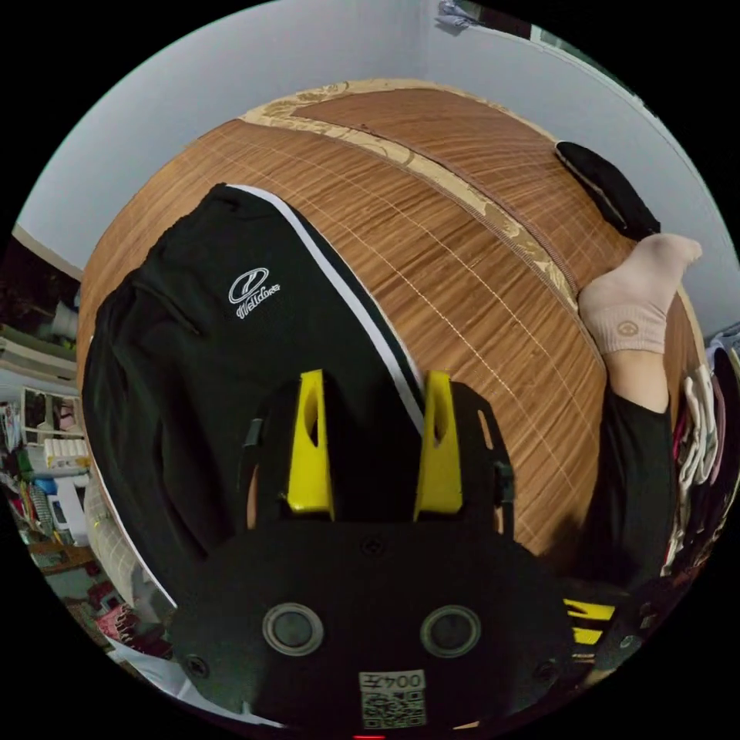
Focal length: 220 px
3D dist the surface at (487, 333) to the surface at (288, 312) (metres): 0.222
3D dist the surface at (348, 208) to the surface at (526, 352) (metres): 0.301
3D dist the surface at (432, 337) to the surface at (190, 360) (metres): 0.279
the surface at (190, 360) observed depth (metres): 0.200
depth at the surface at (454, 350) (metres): 0.222
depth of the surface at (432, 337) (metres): 0.224
